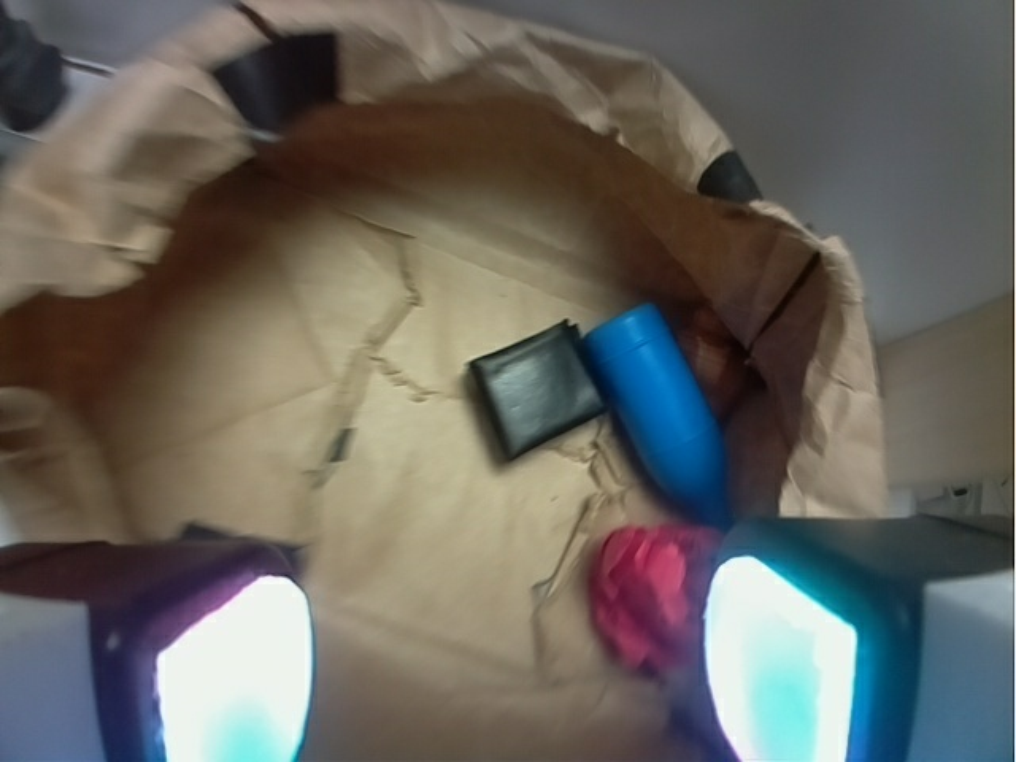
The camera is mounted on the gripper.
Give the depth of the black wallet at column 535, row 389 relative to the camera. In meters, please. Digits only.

0.24

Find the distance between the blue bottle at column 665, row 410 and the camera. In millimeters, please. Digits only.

235

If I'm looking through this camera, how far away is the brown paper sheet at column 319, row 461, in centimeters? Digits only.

24

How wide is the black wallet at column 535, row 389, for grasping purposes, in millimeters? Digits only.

55

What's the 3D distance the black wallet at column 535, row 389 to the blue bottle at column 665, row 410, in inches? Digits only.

2

